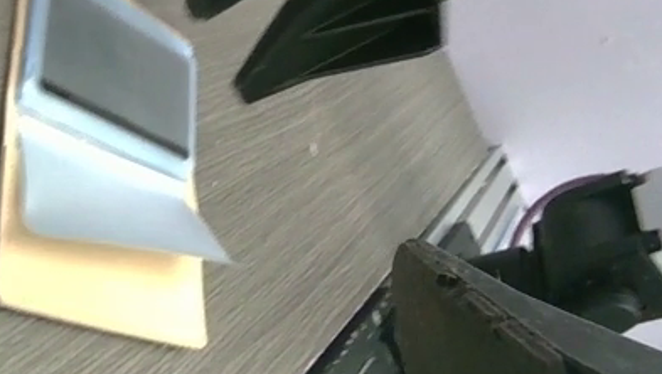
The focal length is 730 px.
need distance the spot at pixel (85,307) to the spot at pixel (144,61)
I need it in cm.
12.0

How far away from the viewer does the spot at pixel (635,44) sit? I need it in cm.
72.0

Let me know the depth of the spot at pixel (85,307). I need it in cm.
25.5

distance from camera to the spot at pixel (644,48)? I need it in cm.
71.8

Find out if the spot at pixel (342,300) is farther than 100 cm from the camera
nope

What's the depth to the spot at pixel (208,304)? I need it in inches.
12.8

